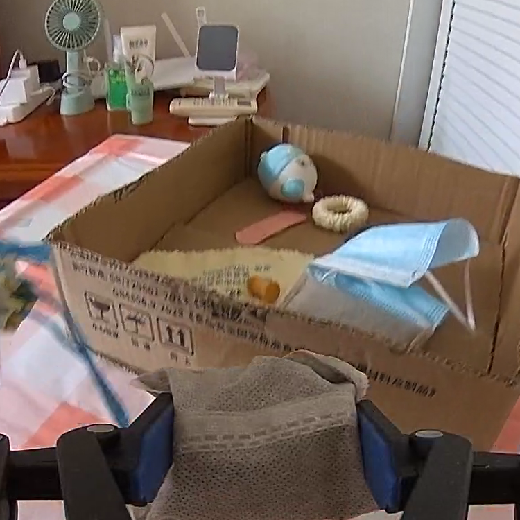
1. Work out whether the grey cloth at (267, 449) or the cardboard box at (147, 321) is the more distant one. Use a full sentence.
For the grey cloth at (267, 449) versus the cardboard box at (147, 321), the deeper object is the cardboard box.
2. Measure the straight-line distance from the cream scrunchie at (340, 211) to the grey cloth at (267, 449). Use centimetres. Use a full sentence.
Measured point to point, the cream scrunchie at (340, 211) and the grey cloth at (267, 449) are 32.6 centimetres apart.
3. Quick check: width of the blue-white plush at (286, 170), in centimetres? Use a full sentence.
The real-world width of the blue-white plush at (286, 170) is close to 5.0 centimetres.
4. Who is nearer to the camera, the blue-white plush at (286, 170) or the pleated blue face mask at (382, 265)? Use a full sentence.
The nearer to the camera, of the blue-white plush at (286, 170) and the pleated blue face mask at (382, 265), is the pleated blue face mask.
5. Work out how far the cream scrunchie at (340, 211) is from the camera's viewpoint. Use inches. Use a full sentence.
Along the camera's viewing axis, the cream scrunchie at (340, 211) is 16.9 inches out.
